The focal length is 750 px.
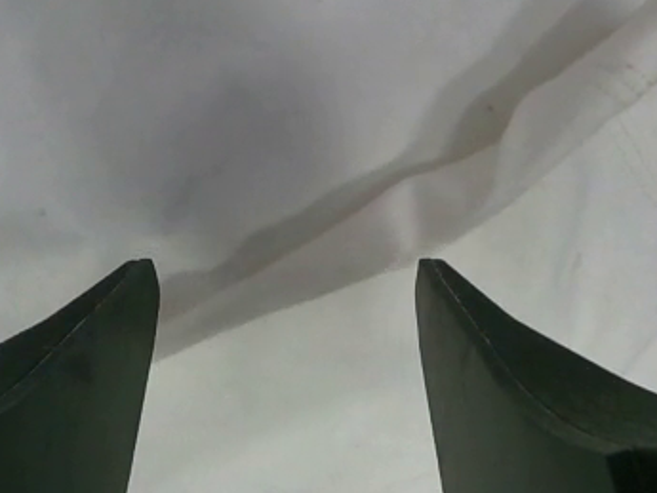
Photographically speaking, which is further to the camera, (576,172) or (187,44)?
(576,172)

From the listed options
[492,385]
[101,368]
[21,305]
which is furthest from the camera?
[21,305]

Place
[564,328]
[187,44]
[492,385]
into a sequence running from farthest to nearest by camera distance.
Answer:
[564,328] > [187,44] > [492,385]

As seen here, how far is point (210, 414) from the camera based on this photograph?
19.8 centimetres

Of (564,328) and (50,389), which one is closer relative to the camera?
(50,389)

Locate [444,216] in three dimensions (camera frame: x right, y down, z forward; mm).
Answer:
(28, -8, 182)

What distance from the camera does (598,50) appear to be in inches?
6.62

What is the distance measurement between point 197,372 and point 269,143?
6.4 centimetres

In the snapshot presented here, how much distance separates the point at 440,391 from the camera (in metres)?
0.126

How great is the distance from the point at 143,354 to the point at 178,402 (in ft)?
0.183

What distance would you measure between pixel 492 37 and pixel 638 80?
0.037 m

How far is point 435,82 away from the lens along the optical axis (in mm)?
163

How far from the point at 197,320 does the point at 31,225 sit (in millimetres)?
45

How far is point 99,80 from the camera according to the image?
5.69 inches

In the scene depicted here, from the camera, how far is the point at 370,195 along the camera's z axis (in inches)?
6.85

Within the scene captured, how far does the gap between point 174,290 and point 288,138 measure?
0.045 metres

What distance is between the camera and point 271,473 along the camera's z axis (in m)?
0.214

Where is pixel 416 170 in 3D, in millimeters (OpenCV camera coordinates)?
(20, -18, 174)

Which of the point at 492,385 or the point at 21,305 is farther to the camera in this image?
the point at 21,305

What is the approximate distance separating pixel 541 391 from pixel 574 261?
124 mm

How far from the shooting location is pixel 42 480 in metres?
0.090

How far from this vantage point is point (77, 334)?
0.105 meters

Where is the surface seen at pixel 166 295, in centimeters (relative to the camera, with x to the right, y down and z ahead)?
(-3.8, 1.1, 17.5)
